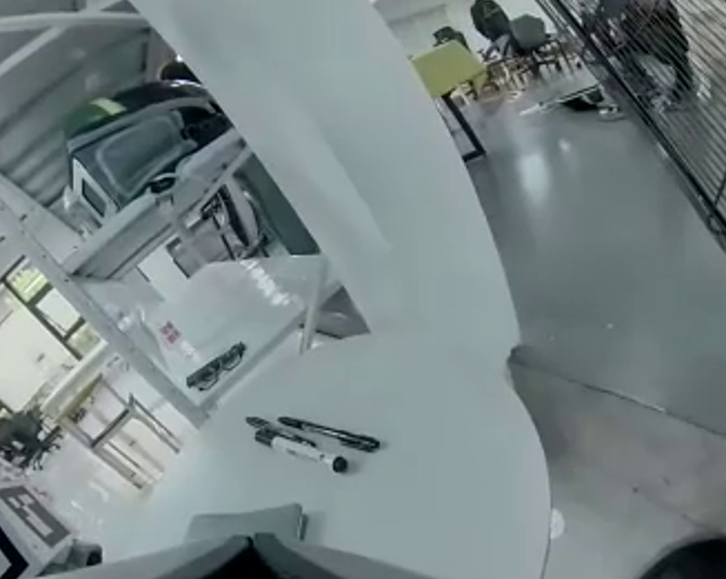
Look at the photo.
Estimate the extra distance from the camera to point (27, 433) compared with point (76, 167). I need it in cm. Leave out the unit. 192.4
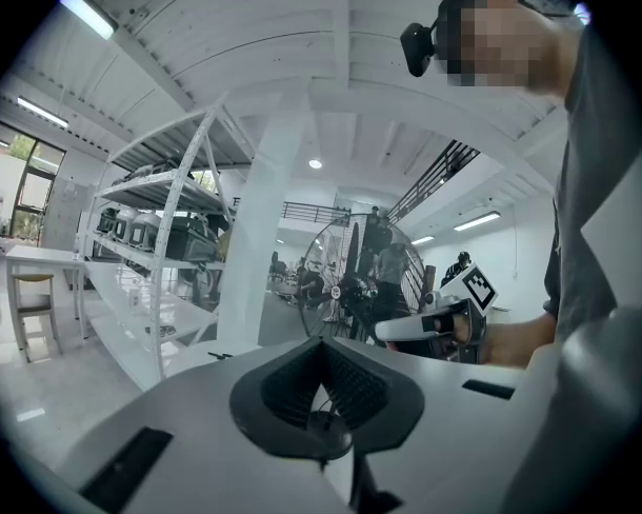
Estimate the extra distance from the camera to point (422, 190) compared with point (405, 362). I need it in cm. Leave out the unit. 345.8
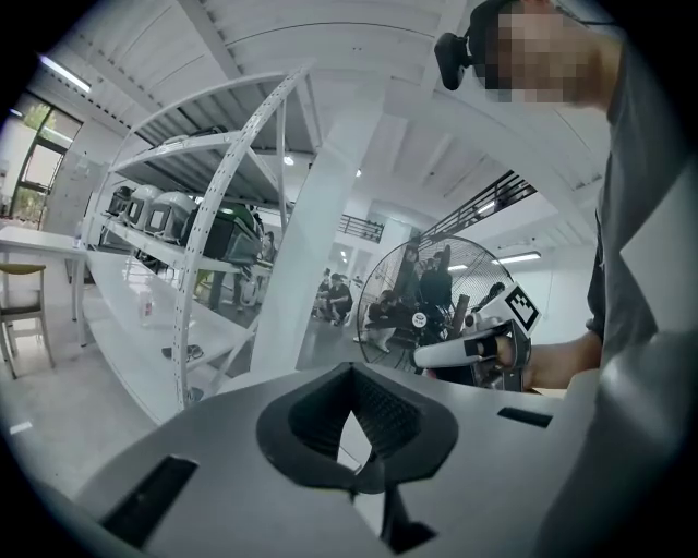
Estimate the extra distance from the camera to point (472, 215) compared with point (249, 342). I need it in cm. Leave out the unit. 239.2
